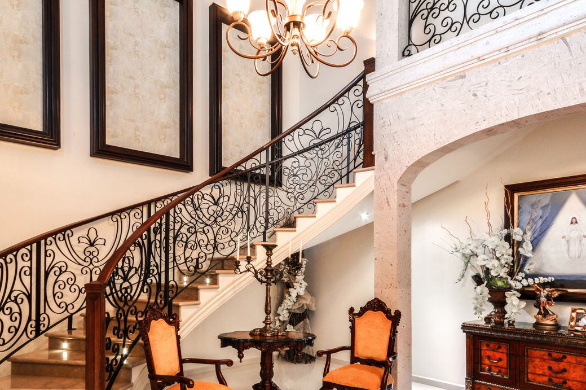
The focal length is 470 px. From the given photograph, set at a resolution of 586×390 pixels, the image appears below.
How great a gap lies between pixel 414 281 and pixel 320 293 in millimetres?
1806

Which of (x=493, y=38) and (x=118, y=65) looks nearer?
(x=493, y=38)

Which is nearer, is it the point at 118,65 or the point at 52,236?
the point at 52,236

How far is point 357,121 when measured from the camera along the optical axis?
660cm

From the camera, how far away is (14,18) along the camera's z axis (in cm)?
488

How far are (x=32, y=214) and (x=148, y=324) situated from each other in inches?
83.8

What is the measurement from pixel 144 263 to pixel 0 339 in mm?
1737

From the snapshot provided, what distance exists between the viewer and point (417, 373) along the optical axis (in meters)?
5.82

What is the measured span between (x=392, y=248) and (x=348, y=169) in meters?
1.37

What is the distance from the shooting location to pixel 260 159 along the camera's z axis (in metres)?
7.07

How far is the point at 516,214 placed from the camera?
518 centimetres

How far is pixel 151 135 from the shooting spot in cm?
596

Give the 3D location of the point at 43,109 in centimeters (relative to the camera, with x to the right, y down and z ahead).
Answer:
(-266, -90, 502)

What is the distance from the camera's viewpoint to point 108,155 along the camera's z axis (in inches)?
214

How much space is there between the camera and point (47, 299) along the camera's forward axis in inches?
177

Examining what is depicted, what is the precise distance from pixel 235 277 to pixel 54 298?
1.72 m

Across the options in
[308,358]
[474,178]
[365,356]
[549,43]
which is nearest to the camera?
[549,43]

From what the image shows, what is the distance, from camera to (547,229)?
196 inches

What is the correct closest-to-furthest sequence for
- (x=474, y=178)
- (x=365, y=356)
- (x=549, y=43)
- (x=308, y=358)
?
(x=549, y=43), (x=365, y=356), (x=474, y=178), (x=308, y=358)

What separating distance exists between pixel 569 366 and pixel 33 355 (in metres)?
4.73

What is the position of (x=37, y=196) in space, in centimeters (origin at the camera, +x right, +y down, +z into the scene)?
(-268, 2, 488)

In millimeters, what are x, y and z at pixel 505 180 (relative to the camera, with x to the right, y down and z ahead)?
(2337, -152, 5329)

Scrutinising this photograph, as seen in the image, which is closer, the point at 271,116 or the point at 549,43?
the point at 549,43
